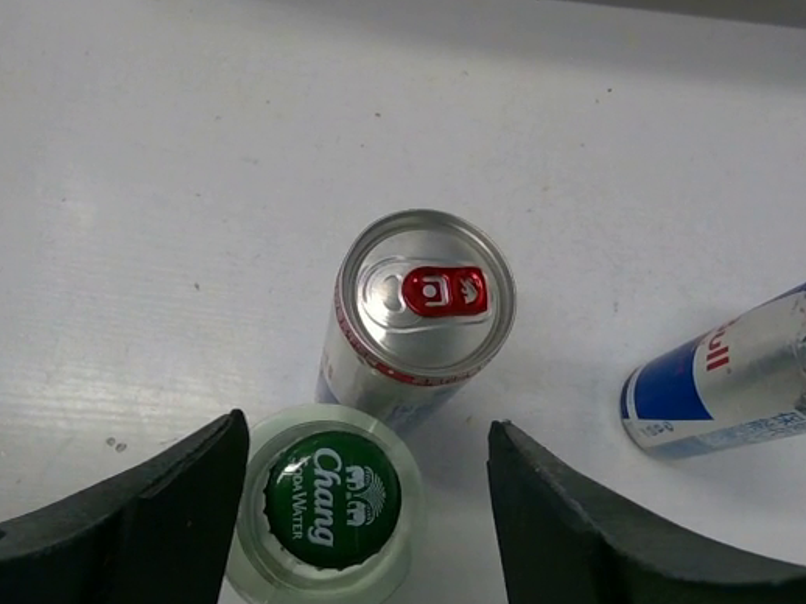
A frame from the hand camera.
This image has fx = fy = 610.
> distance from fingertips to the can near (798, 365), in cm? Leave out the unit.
15.4
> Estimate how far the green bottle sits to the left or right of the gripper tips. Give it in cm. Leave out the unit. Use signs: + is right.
-0.5
